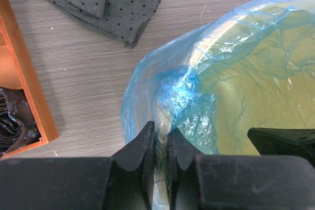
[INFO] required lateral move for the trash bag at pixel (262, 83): Right
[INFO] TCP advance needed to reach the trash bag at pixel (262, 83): 13 centimetres
